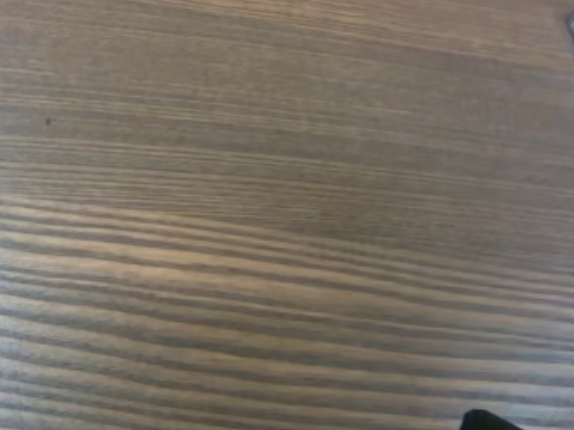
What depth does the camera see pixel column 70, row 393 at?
180 mm, roughly.
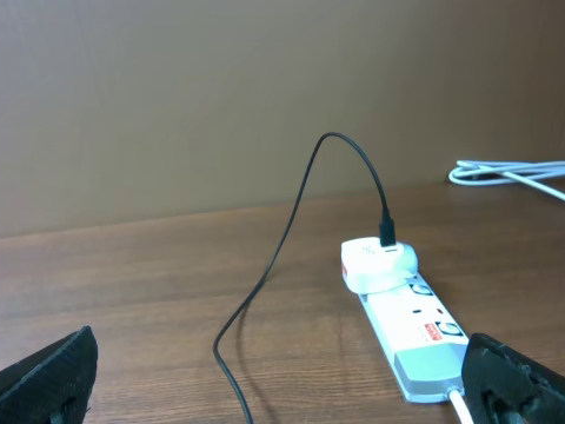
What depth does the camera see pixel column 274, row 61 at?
546 mm, roughly.
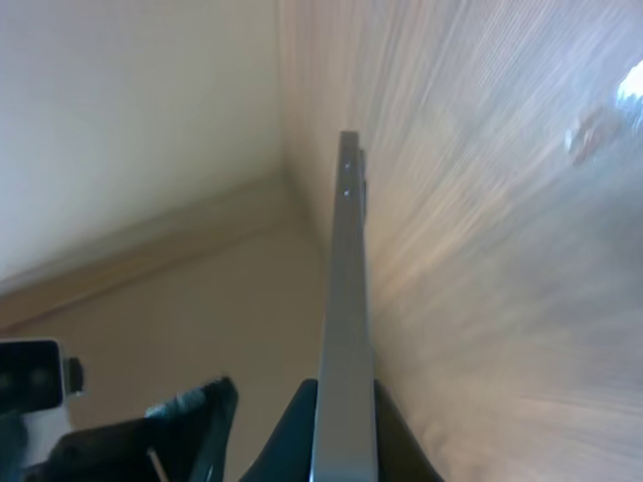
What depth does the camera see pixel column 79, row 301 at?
901 mm, roughly.
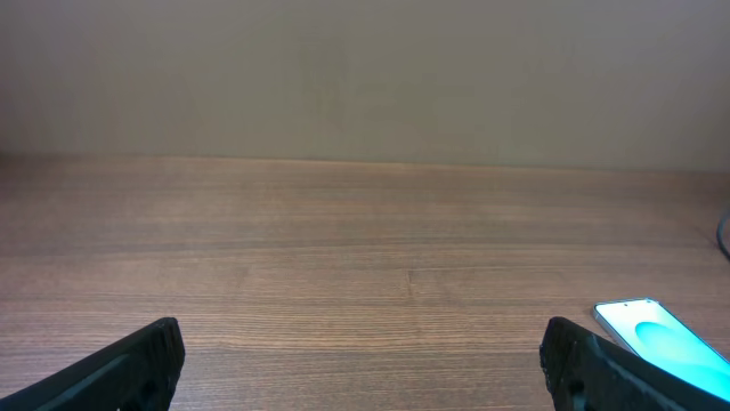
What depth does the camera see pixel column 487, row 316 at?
337 mm, roughly.
